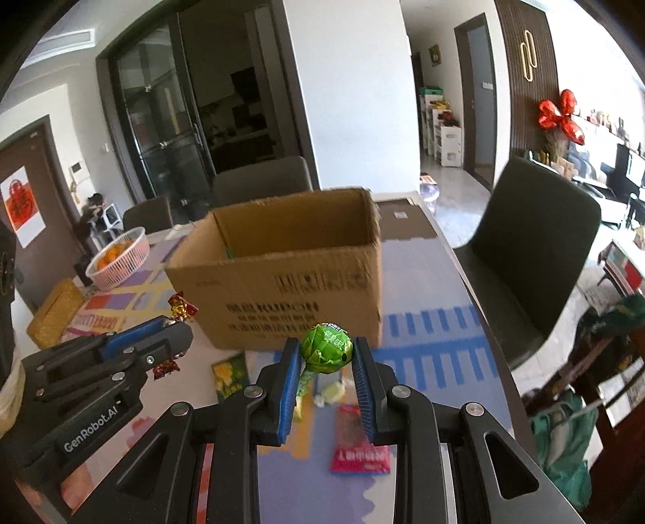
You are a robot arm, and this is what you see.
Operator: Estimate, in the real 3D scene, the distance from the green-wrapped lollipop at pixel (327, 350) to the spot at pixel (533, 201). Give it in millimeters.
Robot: 677 mm.
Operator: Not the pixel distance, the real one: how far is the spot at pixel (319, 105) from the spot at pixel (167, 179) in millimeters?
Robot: 1306 mm.
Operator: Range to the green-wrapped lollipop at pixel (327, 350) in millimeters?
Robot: 106 mm.
